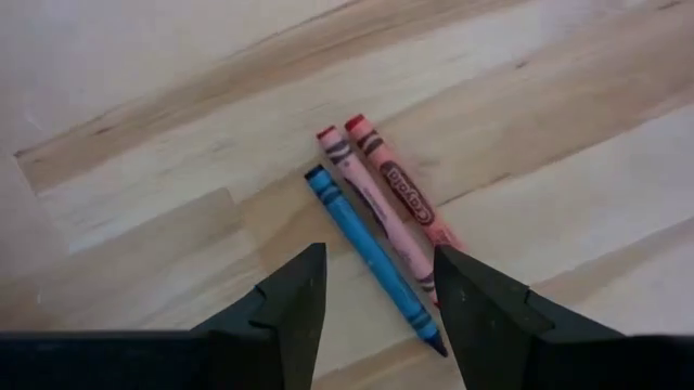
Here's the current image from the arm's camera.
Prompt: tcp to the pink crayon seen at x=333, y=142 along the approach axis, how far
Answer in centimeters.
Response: About 3.3 cm, forward only.

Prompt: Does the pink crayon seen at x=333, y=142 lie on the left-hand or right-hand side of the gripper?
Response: Left, judging by the image.

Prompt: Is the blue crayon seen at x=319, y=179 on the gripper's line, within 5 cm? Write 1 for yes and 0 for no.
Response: 1

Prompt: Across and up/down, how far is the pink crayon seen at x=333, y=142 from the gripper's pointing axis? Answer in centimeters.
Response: Shift 1.6 cm left and 3.0 cm up.

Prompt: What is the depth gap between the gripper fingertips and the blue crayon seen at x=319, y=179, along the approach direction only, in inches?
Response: Something like 1.2 in.

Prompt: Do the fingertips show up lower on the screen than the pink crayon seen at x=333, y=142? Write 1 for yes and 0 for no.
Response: 1.

